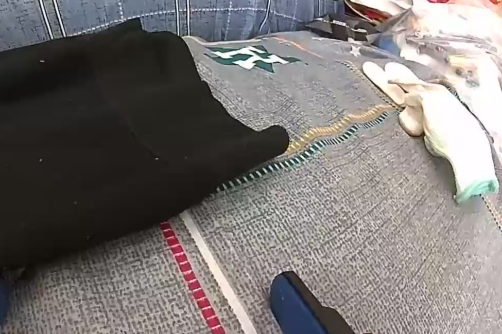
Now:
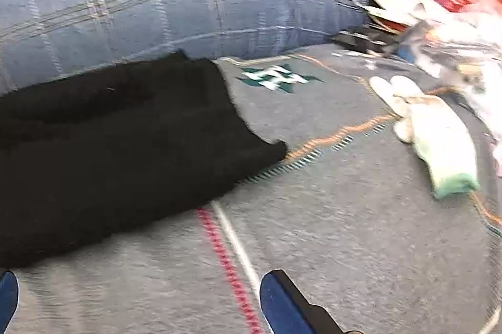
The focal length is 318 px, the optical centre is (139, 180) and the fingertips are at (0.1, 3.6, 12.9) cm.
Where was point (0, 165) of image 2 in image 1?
out of view
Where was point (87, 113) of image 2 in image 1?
[12, 91]
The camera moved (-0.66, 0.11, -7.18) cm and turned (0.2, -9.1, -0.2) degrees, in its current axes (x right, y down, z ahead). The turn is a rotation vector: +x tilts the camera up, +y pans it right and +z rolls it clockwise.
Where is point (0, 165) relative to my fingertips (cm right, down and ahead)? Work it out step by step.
In image 1: out of view, so can't triangulate
Depth ≈ 25.1 cm
Right of the camera ≈ -11.8 cm
Down from the camera ≈ -1.3 cm
From the fingertips = (right, down, depth) - fingertips = (-11.8, -1.3, 25.1) - (0.1, 3.6, 12.9) = (-11.9, -4.9, 12.2) cm
Would the fingertips close on that exact spot? no
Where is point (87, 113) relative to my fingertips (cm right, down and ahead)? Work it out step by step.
In image 1: (12, 91)
Lens distortion: too large to triangulate
Depth ≈ 29.1 cm
Right of the camera ≈ -4.9 cm
Down from the camera ≈ -6.3 cm
From the fingertips = (right, down, depth) - fingertips = (-4.9, -6.3, 29.1) - (0.1, 3.6, 12.9) = (-5.0, -9.9, 16.2) cm
Would the fingertips close on that exact spot? no
